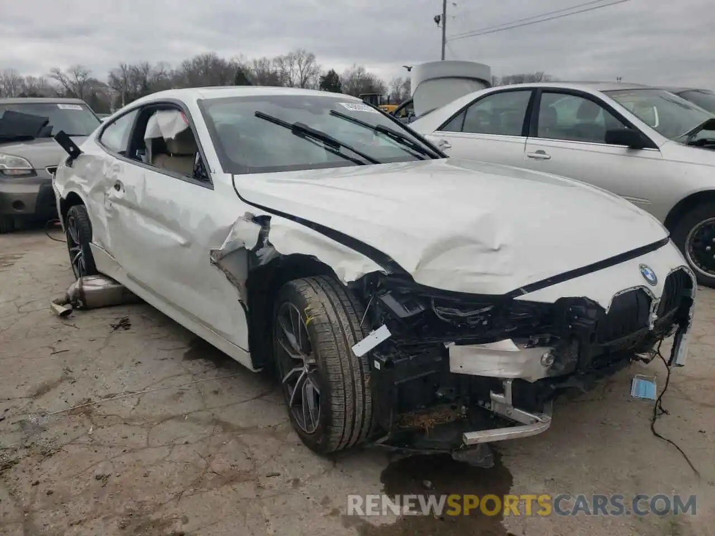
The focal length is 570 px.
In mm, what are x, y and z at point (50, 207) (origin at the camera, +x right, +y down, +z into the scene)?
(-3757, -735, 6977)

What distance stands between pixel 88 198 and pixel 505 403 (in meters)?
3.42

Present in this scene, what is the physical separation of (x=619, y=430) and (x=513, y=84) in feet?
12.4

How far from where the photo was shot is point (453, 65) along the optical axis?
9.77m

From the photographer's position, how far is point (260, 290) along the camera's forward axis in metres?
2.50

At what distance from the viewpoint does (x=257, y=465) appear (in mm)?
2400

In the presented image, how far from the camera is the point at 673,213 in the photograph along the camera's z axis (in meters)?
4.43

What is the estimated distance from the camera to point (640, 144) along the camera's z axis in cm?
446

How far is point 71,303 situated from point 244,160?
2.26 meters

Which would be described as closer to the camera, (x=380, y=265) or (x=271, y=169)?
(x=380, y=265)

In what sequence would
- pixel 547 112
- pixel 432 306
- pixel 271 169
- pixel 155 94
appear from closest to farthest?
pixel 432 306 → pixel 271 169 → pixel 155 94 → pixel 547 112

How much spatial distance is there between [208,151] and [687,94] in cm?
505

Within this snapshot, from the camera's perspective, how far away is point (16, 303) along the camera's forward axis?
446cm

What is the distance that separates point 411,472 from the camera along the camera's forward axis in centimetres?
236

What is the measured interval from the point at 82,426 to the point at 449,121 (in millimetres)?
4414

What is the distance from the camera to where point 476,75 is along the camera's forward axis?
993 centimetres

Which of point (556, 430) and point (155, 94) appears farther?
point (155, 94)

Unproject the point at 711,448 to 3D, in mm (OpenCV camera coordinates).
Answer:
(1547, 788, 2492)

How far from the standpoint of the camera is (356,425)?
2.20 meters

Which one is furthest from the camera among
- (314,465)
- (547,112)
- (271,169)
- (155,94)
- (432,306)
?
(547,112)

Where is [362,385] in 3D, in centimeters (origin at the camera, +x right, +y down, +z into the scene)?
(2, 44, 215)

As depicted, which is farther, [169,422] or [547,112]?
[547,112]

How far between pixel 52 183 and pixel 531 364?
6.67 metres
